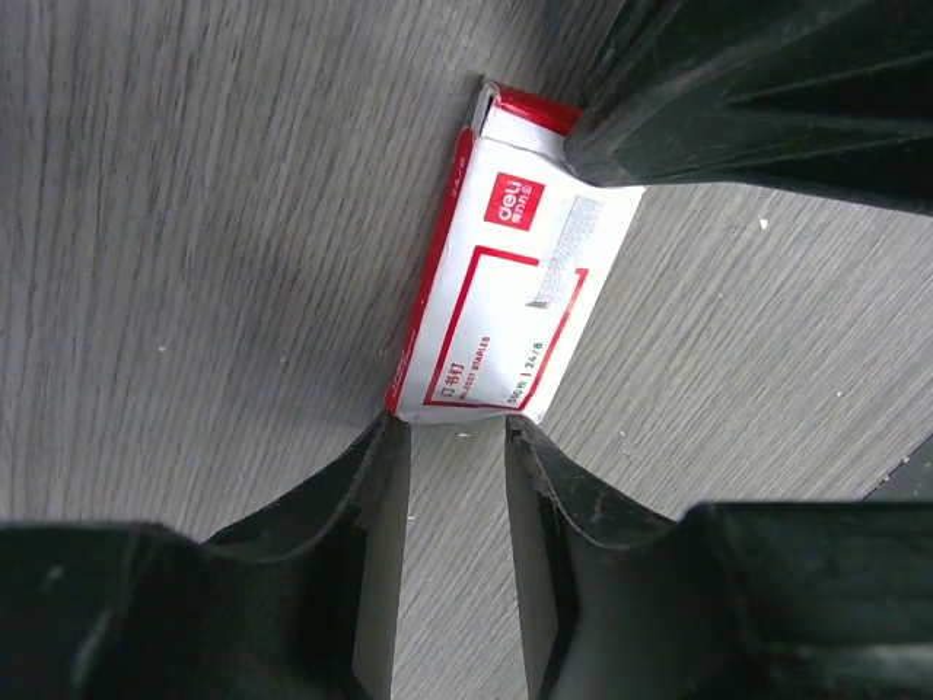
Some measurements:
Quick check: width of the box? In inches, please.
To fit around the box, the fingers should spread 1.6 inches.
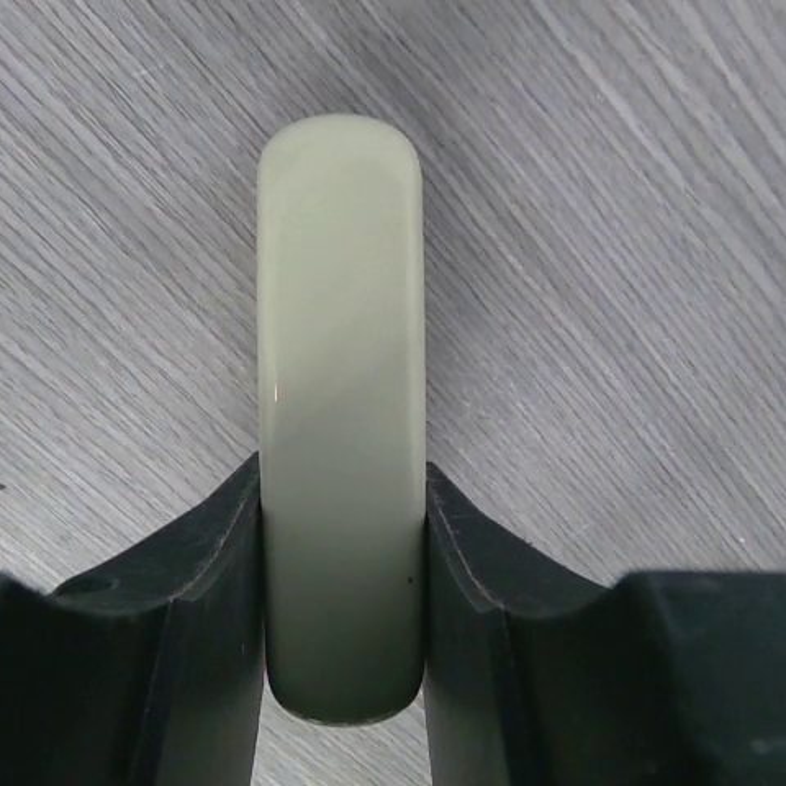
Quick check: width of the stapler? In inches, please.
To fit around the stapler, the fingers should spread 1.1 inches.
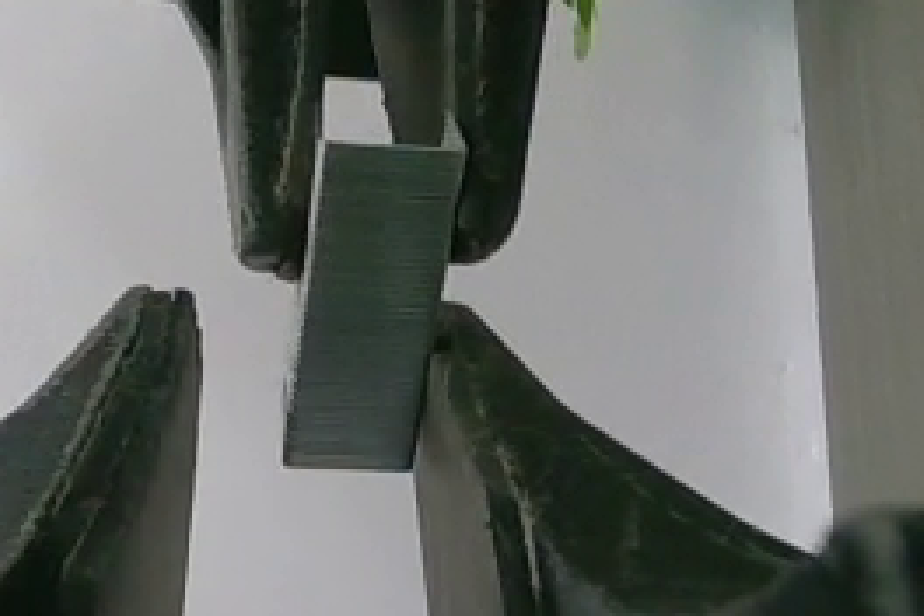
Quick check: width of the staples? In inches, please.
To fit around the staples, the fingers should spread 0.5 inches.
